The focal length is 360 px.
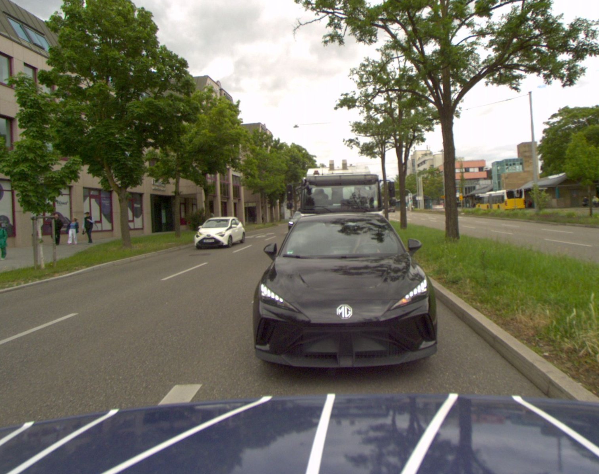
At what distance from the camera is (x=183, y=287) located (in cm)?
897

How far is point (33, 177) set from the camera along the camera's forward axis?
38.6 ft

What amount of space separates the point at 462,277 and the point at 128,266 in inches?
440

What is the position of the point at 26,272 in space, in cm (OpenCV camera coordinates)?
(-834, 103, 1214)

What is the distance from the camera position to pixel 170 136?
1757 cm

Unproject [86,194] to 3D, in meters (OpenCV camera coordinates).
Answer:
(-14.03, -2.99, 25.58)

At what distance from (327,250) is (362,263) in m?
0.65

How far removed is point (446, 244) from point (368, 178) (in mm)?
3363

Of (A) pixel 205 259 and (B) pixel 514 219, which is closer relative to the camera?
(A) pixel 205 259

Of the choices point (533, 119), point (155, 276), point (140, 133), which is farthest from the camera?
point (533, 119)

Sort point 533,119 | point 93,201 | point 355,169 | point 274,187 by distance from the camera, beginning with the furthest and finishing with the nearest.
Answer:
point 274,187 → point 533,119 → point 93,201 → point 355,169

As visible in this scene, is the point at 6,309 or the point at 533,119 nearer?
the point at 6,309

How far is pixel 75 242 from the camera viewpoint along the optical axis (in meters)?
21.8

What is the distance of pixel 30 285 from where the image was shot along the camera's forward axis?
1015 centimetres

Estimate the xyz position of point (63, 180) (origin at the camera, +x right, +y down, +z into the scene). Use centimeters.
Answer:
(-750, -186, 1234)

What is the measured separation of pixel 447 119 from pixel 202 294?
913 cm

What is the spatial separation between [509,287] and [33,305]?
353 inches

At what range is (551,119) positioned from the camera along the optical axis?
41815mm

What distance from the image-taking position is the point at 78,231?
21580mm

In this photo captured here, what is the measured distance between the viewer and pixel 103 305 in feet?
24.9

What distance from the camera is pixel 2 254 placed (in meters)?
15.9

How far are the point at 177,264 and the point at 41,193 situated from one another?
460 cm

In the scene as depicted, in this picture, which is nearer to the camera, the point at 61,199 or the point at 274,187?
the point at 61,199
